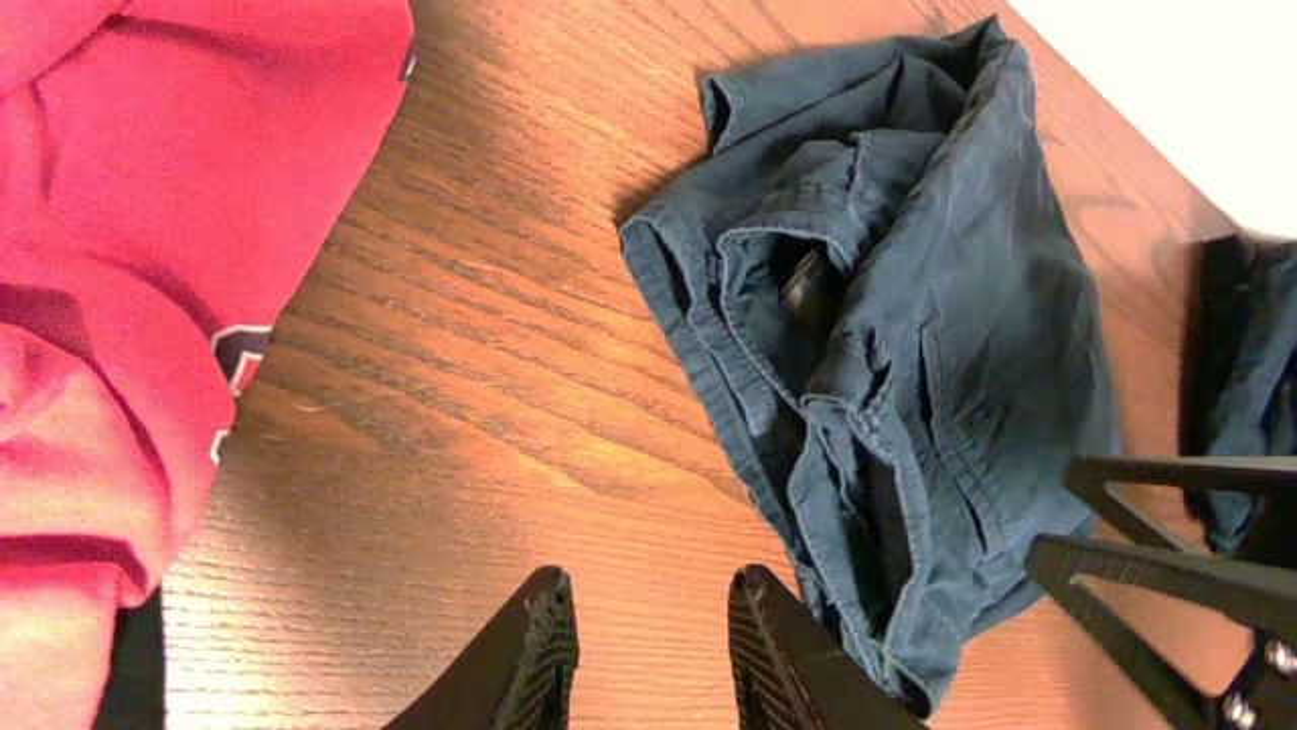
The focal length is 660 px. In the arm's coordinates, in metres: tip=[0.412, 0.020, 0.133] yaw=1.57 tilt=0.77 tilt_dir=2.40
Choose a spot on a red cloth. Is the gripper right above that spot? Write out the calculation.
Red cloth: at (195, 110)
Spot straight below the gripper: (410, 494)
Gap right in the picture ≈ -0.064 m
Gap up in the picture ≈ 0.104 m
Picture right, in the arm's axes = (cos(yaw), sin(yaw)) = (cos(1.57), sin(1.57)) = (0.001, 1.000)
Picture up, in the arm's axes = (-sin(yaw), cos(yaw)) = (-1.000, 0.001)
Move = gap right × picture right + gap up × picture up = -0.064 × (0.001, 1.000) + 0.104 × (-1.000, 0.001) = (-0.104, -0.064) m
Target = tip + move = (0.412, 0.020) + (-0.104, -0.064) = (0.308, -0.044) m
Distance to move = √((-0.104)² + (-0.064)²) = 0.122 m
Lined up (within 0.02 m)? 0.122 ≥ 0.02, so no
